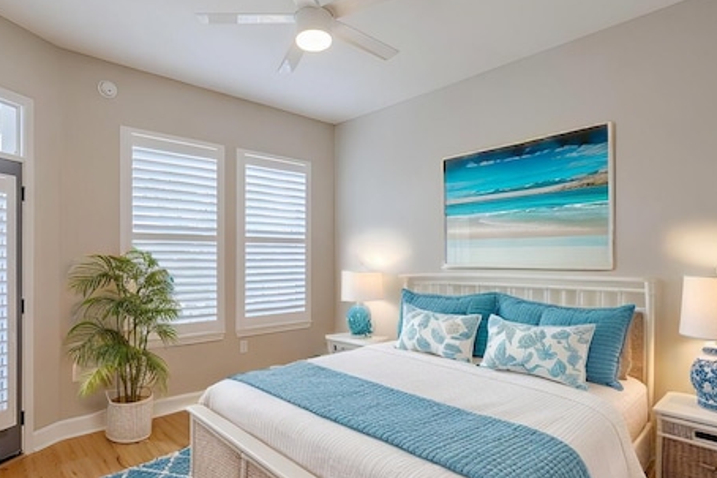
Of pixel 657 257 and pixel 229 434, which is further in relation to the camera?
pixel 657 257

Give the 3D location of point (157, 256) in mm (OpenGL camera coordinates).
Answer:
(-1705, -153, -3633)

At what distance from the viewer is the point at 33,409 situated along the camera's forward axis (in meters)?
2.86

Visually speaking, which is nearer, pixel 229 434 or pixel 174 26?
pixel 229 434

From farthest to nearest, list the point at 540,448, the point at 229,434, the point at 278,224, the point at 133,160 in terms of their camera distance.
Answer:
the point at 278,224, the point at 133,160, the point at 229,434, the point at 540,448

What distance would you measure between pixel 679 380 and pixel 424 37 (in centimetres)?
271

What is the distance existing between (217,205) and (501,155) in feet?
8.11

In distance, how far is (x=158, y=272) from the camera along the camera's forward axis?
10.8 feet

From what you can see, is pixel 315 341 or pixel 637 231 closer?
pixel 637 231

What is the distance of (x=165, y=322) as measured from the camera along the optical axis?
347cm

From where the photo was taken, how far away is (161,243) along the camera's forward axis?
3.65m

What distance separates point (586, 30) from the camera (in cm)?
312

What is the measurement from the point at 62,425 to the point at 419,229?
3.30 metres

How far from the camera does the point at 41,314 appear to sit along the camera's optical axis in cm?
293

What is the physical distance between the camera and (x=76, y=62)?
3270 millimetres

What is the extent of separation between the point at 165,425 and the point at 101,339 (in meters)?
0.90

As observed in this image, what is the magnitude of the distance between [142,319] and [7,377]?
0.87m

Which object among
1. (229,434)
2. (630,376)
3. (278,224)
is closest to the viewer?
(229,434)

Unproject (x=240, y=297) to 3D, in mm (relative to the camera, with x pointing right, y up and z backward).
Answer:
(-1135, -567, -4147)

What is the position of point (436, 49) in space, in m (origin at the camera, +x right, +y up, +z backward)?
(0.55, 1.36, -3.33)

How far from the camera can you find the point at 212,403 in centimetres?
238

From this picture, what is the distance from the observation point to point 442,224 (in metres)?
3.98

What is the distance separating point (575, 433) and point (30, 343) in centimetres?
327
